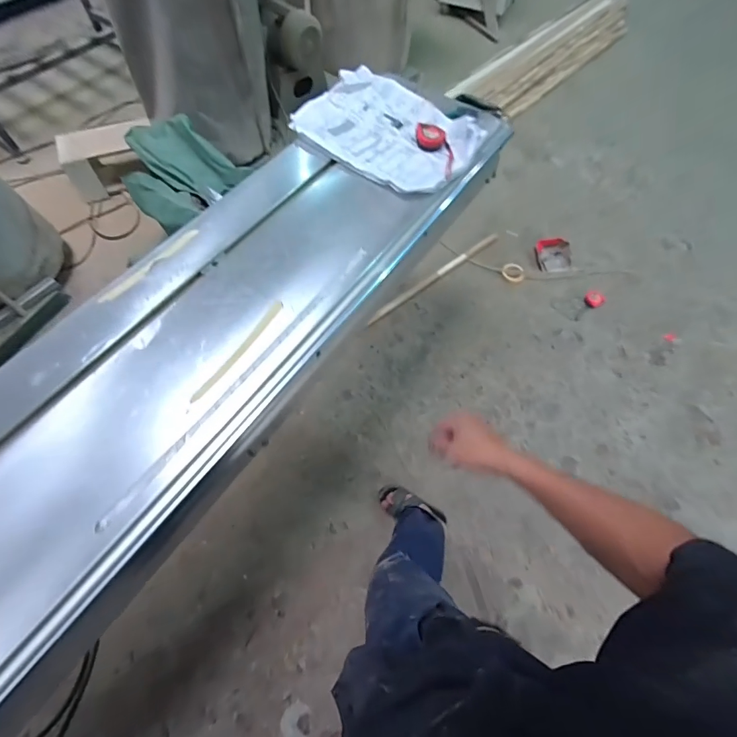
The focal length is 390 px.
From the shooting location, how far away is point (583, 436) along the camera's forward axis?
1538 millimetres

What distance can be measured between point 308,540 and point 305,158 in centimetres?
119.6

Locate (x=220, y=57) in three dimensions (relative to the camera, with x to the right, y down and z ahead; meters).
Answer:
(-0.628, -1.321, 1.665)

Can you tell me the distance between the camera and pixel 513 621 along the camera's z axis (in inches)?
50.89

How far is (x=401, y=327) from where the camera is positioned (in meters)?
1.791

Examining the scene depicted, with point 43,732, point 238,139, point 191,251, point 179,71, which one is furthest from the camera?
point 238,139

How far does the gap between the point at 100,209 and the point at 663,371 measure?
2888mm

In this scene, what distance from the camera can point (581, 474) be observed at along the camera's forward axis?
4.941 ft

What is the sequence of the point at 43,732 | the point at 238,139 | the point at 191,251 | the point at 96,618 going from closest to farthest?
the point at 96,618 < the point at 191,251 < the point at 43,732 < the point at 238,139

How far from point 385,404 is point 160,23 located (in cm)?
175.2

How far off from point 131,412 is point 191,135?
1.409 m

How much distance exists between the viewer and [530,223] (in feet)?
6.653

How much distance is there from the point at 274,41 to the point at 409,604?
2.551 m

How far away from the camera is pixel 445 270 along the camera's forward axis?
6.335 feet

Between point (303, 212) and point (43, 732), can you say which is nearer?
point (303, 212)

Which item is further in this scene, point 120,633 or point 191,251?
point 120,633

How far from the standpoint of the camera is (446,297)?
1.891m

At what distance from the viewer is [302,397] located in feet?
5.175

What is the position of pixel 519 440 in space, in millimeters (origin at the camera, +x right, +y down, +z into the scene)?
(623, 298, 1616)

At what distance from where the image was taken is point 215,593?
1293 mm

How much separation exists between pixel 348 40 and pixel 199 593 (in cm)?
277.4

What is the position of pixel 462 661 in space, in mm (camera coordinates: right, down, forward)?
(91, 285, 381)

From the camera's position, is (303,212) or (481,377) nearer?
(303,212)
